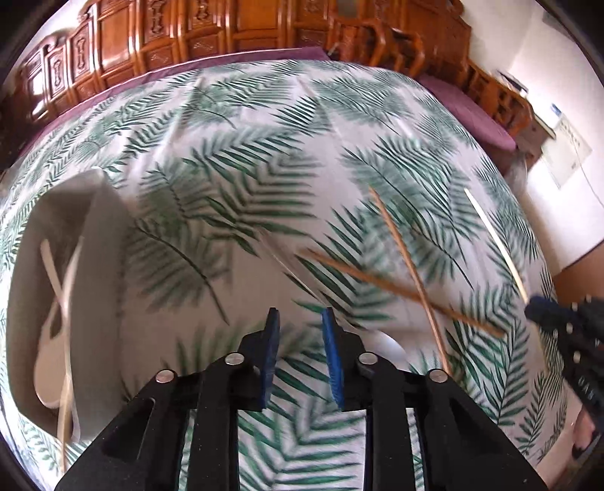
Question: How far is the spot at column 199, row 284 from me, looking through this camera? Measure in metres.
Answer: 0.149 metres

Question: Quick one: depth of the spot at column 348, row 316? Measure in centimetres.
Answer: 14.9 centimetres

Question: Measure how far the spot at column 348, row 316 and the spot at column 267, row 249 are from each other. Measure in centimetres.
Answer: 7.4 centimetres

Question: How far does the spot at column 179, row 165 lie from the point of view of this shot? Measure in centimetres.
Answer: 19.6 centimetres

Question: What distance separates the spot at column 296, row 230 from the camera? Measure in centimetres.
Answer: 17.4 centimetres

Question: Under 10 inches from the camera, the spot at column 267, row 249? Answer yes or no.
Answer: yes

